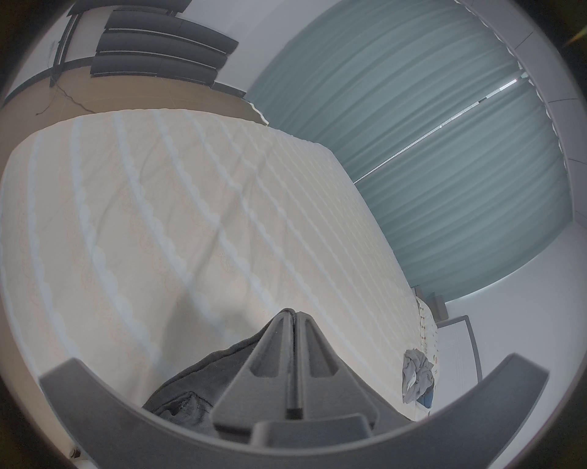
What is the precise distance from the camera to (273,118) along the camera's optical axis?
5.101 ft

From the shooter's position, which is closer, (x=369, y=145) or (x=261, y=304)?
(x=261, y=304)

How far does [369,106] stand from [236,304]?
1689 mm

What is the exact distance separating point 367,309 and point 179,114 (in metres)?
0.69

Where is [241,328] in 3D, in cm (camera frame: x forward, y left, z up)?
(17.8, 6.5, -11.8)

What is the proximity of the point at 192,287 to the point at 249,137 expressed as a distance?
396mm

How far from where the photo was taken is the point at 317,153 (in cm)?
80.4

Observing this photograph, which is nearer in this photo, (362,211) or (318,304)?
(318,304)

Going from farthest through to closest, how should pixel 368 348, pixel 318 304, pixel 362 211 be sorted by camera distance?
pixel 362 211, pixel 368 348, pixel 318 304

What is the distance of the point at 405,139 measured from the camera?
1054 millimetres

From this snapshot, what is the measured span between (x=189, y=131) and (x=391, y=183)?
4.903 ft

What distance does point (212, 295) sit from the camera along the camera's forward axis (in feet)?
0.57

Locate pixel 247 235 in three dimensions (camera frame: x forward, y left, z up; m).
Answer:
(0.252, 0.072, -0.001)

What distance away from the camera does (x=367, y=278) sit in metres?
0.52

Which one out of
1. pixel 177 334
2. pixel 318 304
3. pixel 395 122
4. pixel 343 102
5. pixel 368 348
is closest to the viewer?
pixel 177 334

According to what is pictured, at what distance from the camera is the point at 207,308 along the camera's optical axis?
0.532ft

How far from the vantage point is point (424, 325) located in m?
0.93

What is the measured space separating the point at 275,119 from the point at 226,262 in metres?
1.90

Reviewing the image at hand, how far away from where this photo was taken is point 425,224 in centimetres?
122.6

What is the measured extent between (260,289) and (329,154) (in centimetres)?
105.4

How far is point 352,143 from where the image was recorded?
1.27 m

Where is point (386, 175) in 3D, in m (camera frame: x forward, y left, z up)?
(1.233, -0.837, 0.523)

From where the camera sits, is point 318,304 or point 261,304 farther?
point 318,304
